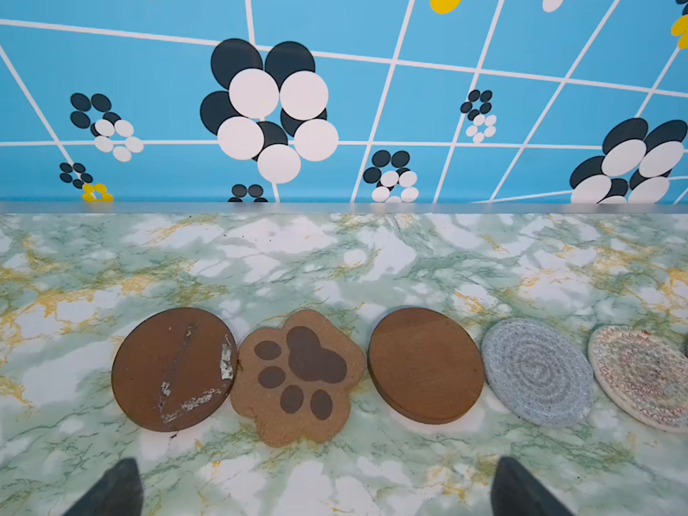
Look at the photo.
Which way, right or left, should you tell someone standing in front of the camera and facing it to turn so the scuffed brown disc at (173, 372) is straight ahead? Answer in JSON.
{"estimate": "right"}
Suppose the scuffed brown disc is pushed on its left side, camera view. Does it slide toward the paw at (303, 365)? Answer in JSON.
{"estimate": "yes"}
